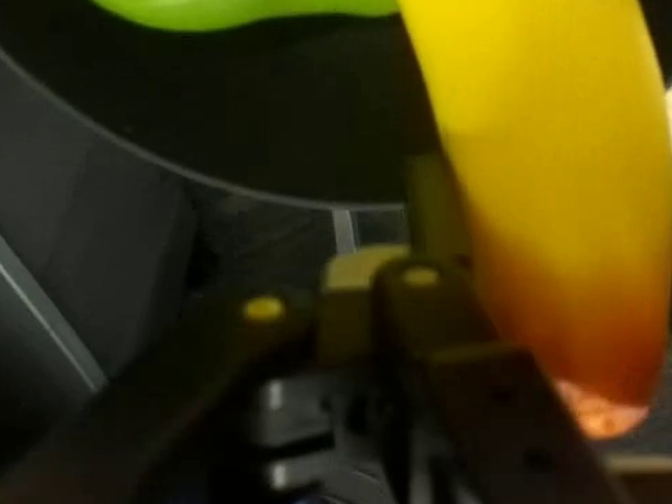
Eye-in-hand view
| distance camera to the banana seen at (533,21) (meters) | 0.139 |
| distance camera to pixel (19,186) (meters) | 1.124 |
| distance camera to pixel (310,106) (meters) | 0.255 |
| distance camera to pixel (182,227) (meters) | 1.415 |
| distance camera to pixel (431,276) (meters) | 0.125 |
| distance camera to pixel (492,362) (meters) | 0.101 |
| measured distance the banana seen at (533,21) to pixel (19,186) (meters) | 1.054 |
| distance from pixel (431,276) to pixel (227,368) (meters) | 0.029 |
